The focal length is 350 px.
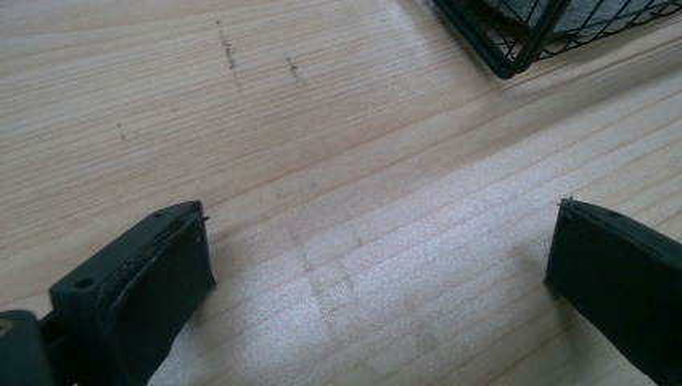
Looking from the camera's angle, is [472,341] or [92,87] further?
[92,87]

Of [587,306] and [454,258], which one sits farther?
[454,258]

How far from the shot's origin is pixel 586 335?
0.091 meters

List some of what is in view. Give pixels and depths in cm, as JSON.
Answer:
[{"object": "bare wooden table", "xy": [322, 121], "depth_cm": 12.3}]

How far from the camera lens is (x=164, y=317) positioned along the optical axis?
68 millimetres

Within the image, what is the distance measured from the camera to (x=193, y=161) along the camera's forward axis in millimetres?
116

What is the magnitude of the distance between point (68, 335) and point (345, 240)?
67mm

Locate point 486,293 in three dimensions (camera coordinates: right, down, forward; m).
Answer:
(0.040, 0.028, 0.096)

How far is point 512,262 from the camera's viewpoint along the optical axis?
99mm

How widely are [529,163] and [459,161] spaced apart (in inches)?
0.91

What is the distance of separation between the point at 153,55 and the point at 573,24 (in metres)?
0.167

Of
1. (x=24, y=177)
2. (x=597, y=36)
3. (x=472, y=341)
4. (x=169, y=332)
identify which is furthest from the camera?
(x=597, y=36)

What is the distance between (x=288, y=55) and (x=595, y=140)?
0.379 feet

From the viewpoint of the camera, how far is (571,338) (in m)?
0.090

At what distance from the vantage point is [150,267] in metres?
0.063

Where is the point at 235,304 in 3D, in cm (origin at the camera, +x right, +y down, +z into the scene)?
(-2.9, 3.1, 9.5)

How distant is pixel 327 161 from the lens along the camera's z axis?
116 mm

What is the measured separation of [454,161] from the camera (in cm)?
11.5
